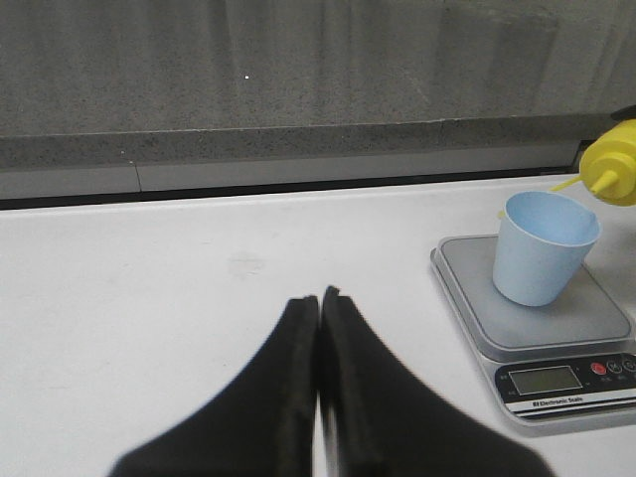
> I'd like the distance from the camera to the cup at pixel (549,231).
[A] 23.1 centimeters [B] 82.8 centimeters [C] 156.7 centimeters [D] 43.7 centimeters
D
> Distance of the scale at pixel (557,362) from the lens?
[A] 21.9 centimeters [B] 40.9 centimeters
B
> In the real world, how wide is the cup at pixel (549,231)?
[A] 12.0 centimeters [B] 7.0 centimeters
B
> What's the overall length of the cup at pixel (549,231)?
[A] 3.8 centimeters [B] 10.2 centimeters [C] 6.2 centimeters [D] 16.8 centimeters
B
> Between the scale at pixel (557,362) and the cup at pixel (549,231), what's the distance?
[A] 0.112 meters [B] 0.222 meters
A
